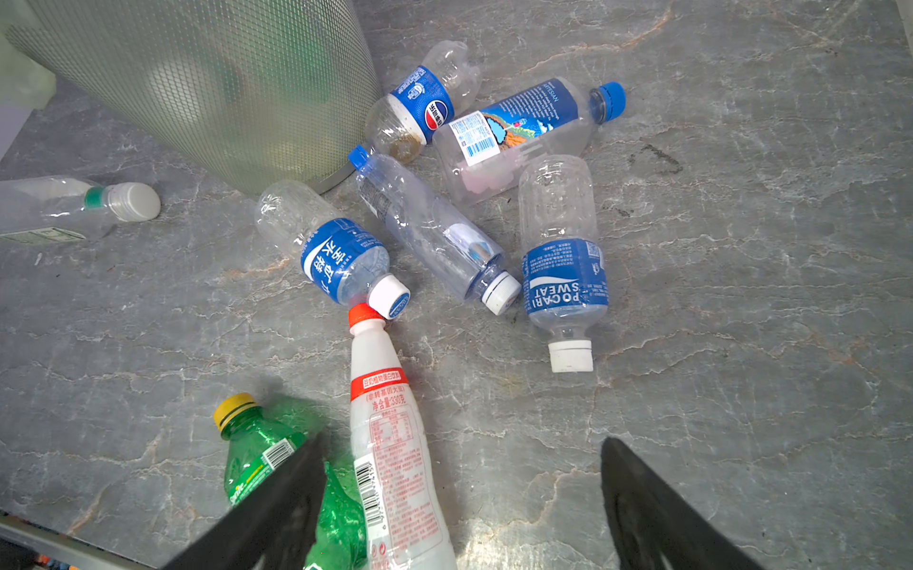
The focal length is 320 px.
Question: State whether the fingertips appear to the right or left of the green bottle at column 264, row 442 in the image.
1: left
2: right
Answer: 2

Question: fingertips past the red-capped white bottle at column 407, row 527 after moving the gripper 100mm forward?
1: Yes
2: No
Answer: 1

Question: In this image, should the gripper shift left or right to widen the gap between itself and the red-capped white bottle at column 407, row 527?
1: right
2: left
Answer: 1

